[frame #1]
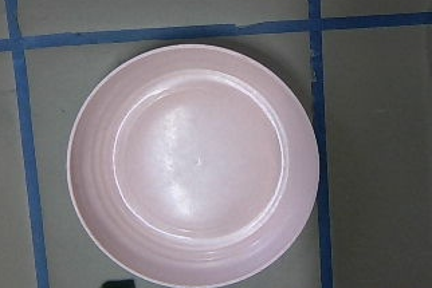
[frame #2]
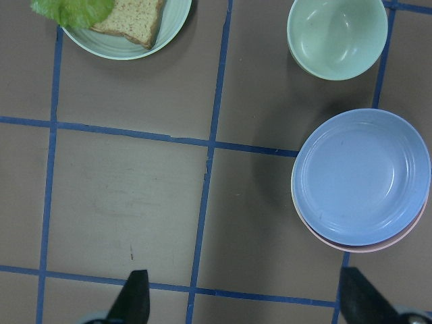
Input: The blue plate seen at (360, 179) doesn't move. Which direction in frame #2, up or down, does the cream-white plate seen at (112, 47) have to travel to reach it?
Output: down
